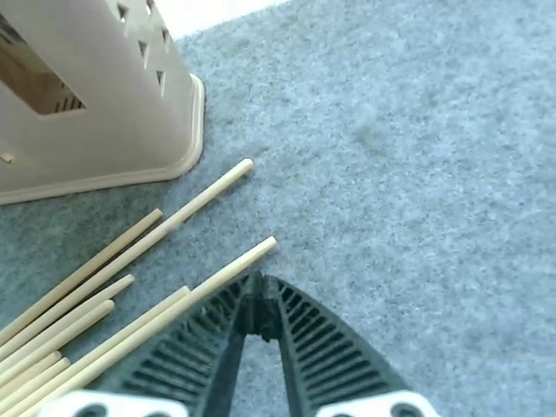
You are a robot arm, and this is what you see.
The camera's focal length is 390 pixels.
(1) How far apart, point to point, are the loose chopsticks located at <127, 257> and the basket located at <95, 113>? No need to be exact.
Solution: 7 centimeters
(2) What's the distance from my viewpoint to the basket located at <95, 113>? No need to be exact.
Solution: 16 centimeters
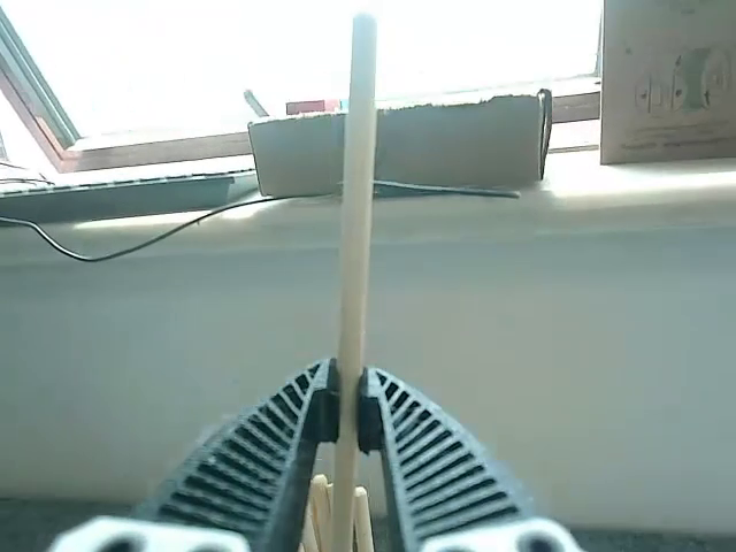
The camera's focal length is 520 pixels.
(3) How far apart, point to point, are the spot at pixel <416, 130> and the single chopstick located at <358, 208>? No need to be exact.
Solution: 19 centimeters
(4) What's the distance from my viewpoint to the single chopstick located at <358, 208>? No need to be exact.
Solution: 12 centimeters
